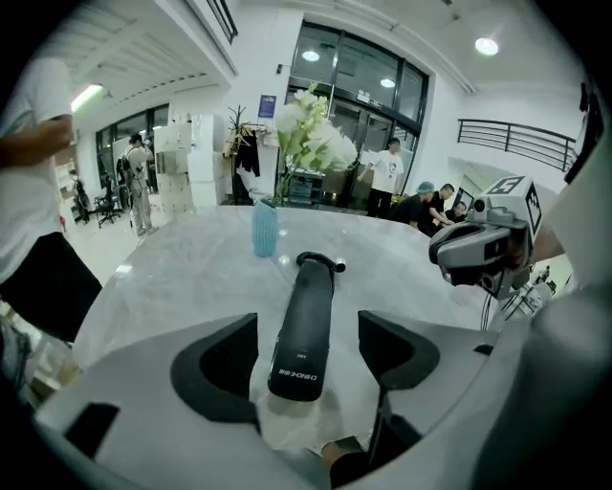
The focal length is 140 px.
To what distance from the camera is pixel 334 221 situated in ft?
1.82

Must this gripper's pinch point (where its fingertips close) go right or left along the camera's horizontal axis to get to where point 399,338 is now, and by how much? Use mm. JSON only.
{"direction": "right", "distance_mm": 30}

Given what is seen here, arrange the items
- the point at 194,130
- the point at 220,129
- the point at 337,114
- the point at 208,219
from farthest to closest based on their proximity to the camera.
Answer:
1. the point at 337,114
2. the point at 220,129
3. the point at 194,130
4. the point at 208,219

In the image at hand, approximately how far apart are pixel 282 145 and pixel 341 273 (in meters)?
0.26

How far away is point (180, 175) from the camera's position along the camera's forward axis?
2.00m

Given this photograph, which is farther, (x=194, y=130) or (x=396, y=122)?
(x=396, y=122)

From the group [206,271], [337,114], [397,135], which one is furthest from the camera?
[397,135]

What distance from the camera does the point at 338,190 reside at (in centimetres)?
336.5

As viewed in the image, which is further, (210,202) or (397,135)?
(397,135)

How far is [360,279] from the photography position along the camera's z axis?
0.29m

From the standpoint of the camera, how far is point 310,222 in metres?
0.51

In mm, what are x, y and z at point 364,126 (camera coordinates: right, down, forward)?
(1336, -2705, 2658)

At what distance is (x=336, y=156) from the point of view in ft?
0.58

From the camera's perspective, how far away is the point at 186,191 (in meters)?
2.17

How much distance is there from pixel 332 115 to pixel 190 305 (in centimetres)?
373.4

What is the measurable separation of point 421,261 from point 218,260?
0.57 meters

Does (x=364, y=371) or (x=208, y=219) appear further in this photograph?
(x=208, y=219)

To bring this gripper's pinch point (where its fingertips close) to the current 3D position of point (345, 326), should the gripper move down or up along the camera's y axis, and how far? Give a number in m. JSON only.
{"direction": "down", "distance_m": 0.072}

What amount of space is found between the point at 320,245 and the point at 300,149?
25.3 centimetres

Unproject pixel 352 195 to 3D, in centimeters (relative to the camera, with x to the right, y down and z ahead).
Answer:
(115.0, -122.0, 345.5)

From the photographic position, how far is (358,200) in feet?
11.60

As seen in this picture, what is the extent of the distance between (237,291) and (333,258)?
0.22 meters

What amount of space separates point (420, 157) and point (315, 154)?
468.9 centimetres

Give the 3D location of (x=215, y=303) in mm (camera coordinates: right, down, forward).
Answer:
(-141, 93, 193)

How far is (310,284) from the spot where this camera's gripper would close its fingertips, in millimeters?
72

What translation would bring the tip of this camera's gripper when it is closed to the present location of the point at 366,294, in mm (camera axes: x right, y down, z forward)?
(108, 44, 149)

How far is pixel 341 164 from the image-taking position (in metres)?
0.20
